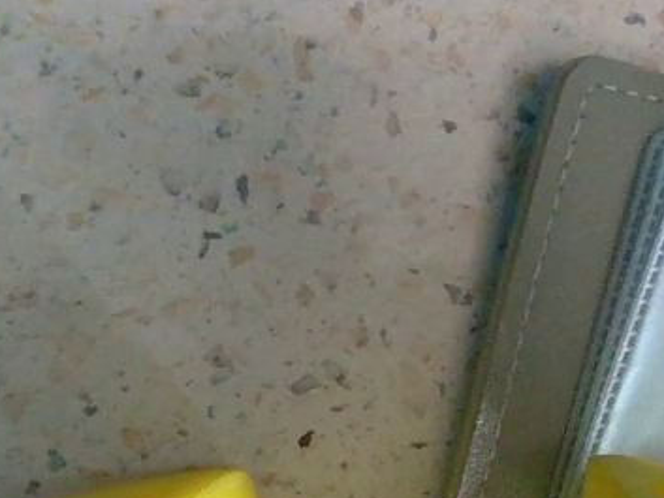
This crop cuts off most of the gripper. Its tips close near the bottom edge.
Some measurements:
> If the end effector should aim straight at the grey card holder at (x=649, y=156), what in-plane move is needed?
right 3.0 cm, then up 3.8 cm
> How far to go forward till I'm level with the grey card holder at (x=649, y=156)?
1.9 cm
